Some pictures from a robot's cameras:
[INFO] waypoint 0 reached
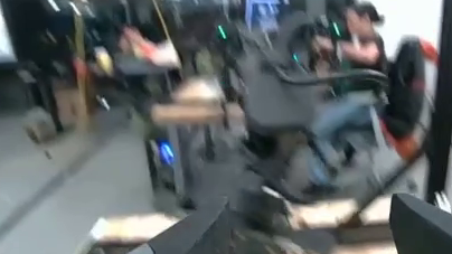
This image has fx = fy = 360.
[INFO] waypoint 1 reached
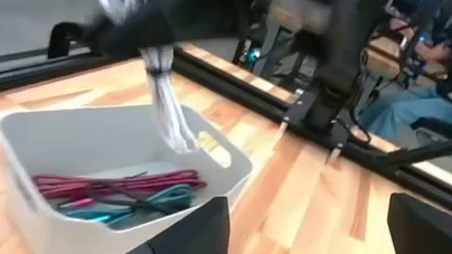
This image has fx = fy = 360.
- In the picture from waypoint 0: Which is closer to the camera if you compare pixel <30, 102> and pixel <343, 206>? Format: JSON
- {"answer": "pixel <343, 206>"}
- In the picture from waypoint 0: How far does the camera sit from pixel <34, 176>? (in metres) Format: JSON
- {"answer_m": 3.50}
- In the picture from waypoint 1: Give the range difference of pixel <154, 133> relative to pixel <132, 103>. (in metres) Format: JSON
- {"answer_m": -0.14}
